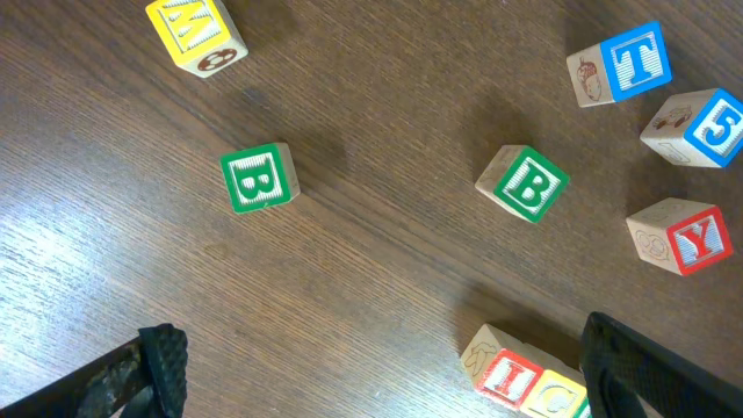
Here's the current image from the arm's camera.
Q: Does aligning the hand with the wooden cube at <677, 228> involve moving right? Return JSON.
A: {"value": true}
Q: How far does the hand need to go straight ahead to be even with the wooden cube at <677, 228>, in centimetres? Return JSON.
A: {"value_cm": 10.4}
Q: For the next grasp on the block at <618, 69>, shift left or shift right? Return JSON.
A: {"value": "right"}
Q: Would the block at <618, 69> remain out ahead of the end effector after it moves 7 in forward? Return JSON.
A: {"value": false}
